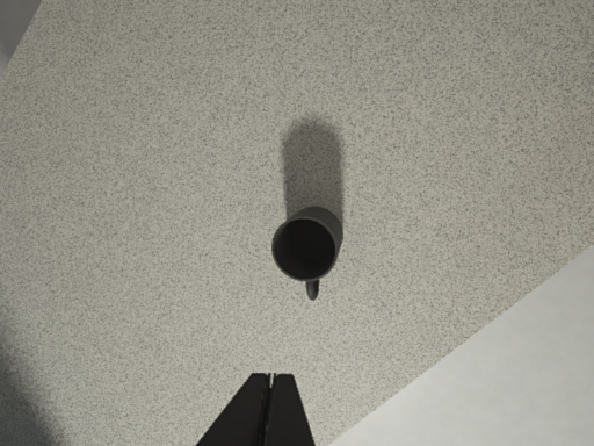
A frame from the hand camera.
Question: How far away from the viewer does pixel (266, 57) sit?
Answer: Approximately 0.459 m

Question: Between the mug at pixel (308, 246) and pixel (101, 258), what's the distance?
Answer: Approximately 0.348 m

Question: What is the distance between the camera and pixel (101, 258)?
Answer: Approximately 0.570 m

Question: Distance from camera: which is greater, pixel (519, 397) or the mug at pixel (308, 246)?
Answer: Pixel (519, 397)

